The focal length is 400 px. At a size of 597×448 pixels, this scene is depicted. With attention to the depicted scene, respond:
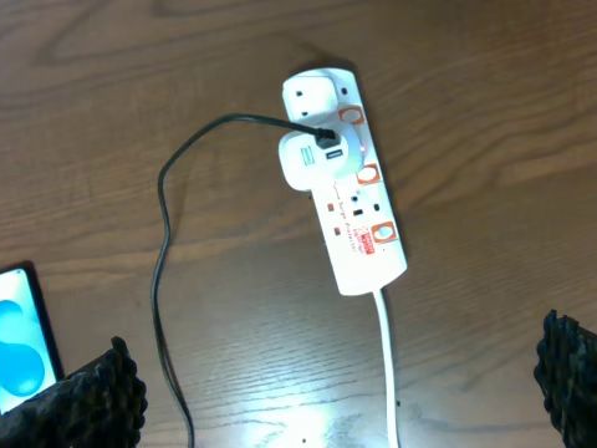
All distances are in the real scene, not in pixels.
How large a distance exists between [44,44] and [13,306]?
27.7cm

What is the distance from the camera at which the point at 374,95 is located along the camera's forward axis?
1.258 feet

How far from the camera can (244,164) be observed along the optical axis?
0.404m

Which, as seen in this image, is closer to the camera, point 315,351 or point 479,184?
point 479,184

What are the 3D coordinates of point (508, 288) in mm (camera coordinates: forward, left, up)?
(363, -195, -60)

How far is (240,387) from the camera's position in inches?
15.94

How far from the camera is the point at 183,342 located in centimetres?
41.5

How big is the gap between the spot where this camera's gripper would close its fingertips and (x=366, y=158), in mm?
290

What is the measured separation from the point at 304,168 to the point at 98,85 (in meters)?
0.251

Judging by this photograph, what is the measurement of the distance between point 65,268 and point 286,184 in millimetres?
250

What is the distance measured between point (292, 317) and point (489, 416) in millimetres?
206

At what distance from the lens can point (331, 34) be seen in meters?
0.390

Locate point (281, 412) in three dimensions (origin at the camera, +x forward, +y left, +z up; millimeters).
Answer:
(398, 16, -185)

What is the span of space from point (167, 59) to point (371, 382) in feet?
1.247

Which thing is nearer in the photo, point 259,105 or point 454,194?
point 454,194

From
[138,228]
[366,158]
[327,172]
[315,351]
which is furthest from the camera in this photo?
[138,228]

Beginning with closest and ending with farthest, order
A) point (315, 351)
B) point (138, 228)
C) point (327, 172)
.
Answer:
1. point (327, 172)
2. point (315, 351)
3. point (138, 228)

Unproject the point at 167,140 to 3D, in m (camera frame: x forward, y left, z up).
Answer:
(0.418, 0.132, 0.085)

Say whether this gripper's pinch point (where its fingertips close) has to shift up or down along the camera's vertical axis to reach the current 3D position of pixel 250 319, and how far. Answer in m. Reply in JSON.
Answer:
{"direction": "down", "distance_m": 0.060}

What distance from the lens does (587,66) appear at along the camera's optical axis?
13.87 inches

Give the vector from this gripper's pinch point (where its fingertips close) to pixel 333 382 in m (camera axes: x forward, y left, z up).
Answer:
(0.295, -0.029, -0.119)

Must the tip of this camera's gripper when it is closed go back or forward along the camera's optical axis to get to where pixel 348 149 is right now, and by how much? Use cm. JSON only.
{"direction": "forward", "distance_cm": 23.4}

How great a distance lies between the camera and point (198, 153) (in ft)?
1.352

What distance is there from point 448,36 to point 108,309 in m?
0.433

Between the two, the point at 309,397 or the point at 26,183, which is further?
the point at 26,183

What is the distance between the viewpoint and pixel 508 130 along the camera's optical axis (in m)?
0.364

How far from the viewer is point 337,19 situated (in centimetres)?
38.9
